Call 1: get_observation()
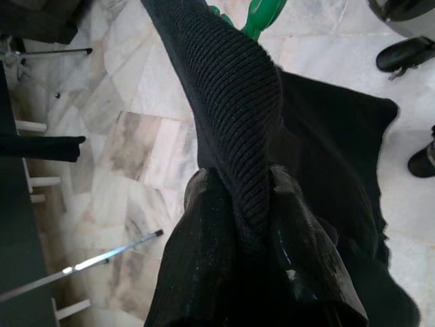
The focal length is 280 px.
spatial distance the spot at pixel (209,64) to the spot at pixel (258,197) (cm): 3.3
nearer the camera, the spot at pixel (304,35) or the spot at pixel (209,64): spot at pixel (209,64)
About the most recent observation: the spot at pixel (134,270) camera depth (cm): 118.4
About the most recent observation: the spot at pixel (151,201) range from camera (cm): 113.2
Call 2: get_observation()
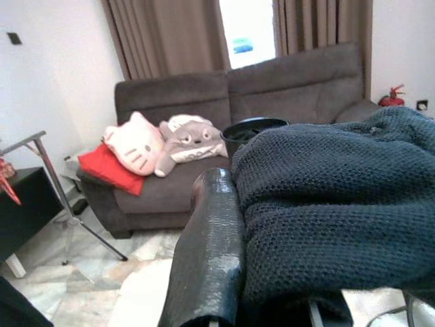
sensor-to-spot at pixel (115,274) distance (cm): 137.3
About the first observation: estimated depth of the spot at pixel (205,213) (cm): 6.0
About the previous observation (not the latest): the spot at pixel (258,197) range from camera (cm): 6.2
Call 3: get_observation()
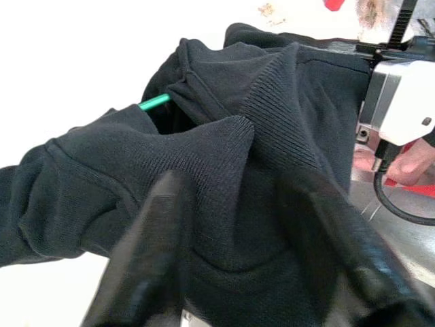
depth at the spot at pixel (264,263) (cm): 9.3
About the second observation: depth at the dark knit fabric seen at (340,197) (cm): 6.2
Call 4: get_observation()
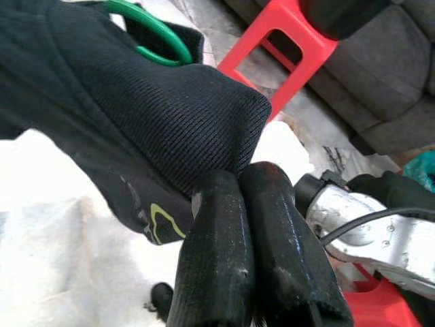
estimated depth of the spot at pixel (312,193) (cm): 25.9
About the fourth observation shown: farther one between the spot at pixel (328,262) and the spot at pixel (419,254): spot at pixel (419,254)
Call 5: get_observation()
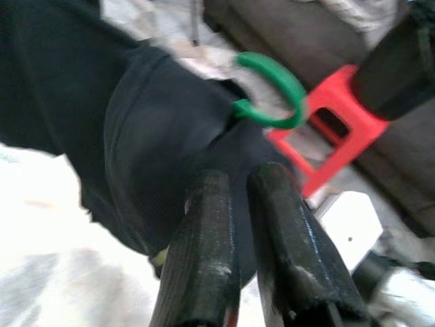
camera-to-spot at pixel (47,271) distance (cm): 69.2
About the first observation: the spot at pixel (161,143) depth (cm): 110.7
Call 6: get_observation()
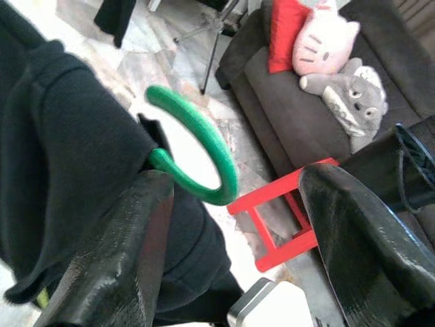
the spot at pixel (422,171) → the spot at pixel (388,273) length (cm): 93.7
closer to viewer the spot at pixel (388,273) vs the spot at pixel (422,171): spot at pixel (388,273)
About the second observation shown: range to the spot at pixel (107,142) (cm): 141.4
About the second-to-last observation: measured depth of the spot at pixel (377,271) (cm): 22.7
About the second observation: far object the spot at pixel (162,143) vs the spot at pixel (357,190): spot at pixel (162,143)
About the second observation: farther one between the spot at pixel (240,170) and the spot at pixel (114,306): spot at pixel (114,306)
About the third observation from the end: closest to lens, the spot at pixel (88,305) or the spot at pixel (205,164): spot at pixel (205,164)
